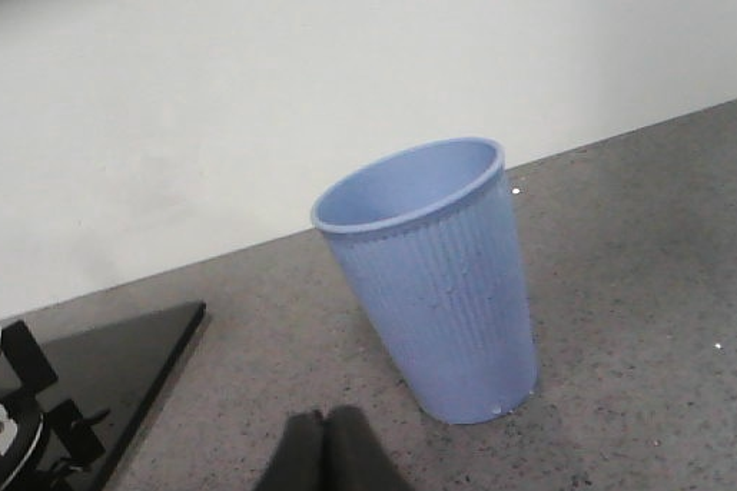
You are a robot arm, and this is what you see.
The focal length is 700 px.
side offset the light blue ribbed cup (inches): right: 1.3
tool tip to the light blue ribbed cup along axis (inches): 5.6
